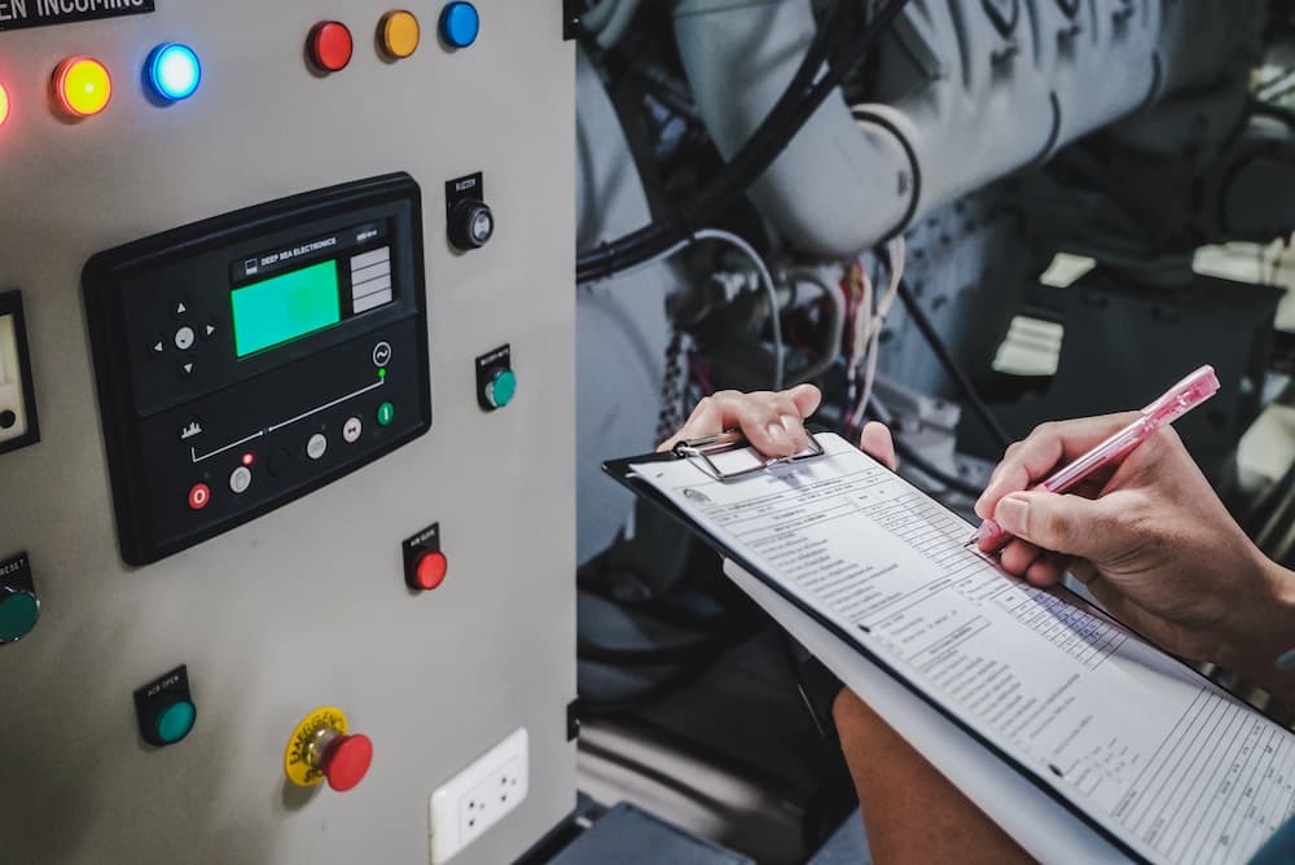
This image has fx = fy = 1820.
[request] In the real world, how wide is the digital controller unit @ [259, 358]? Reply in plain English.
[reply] 24.0 cm
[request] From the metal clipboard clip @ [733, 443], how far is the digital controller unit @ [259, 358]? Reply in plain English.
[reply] That's roughly 31.1 cm.
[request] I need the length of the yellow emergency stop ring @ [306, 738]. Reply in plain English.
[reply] Maybe 5.4 cm.
